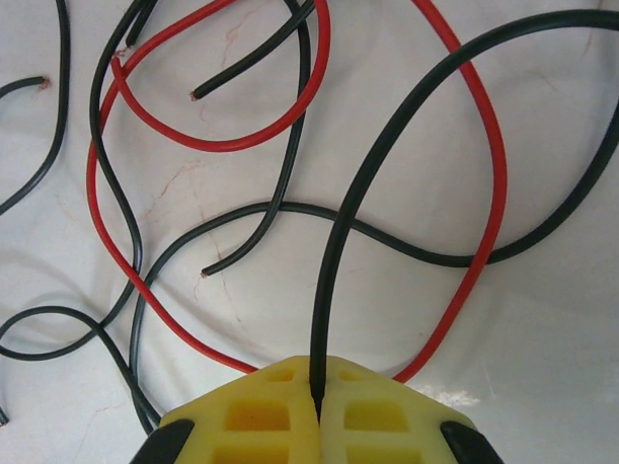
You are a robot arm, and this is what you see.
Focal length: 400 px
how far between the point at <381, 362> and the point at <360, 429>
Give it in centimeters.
5.0
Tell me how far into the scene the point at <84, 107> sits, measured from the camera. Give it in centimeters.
16.3
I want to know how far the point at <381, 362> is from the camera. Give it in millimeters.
122
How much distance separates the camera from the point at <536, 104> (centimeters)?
9.9
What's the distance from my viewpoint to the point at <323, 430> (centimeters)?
6.2
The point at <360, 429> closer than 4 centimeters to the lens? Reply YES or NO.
NO
